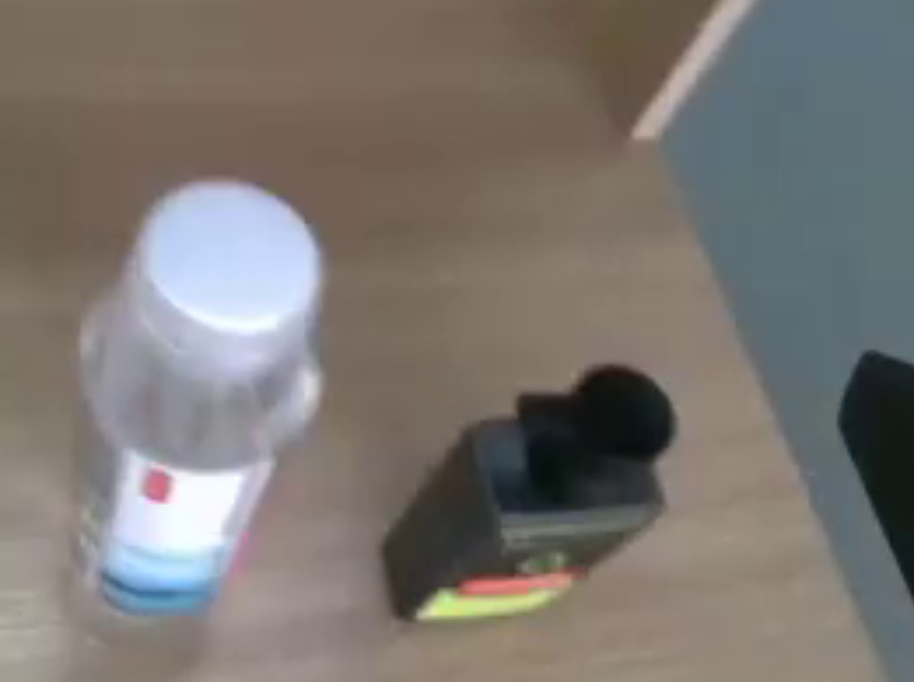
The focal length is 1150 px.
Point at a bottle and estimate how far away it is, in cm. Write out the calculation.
Position in the image: (194, 407)
Opposite edges: (80, 395), (318, 402)
Size in the image = √((318 − 80)² + (402 − 395)²) = 238 px
Physical size ≈ 5.6 cm
Depth = focal length × physical size ÷ size in the image = 1150 × 5.6 ÷ 238 = 27.1 cm
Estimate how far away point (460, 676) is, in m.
0.428
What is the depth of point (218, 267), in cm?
23.3
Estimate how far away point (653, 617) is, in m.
0.459
